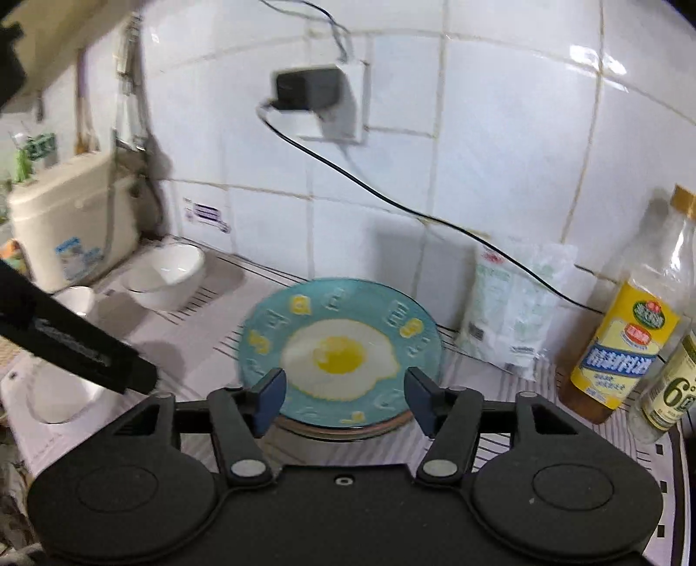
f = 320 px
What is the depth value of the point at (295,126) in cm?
33.9 cm.
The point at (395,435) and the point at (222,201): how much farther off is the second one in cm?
19.7 cm.
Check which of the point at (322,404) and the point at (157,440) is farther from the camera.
The point at (322,404).
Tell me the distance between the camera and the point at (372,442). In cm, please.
26.3 cm.
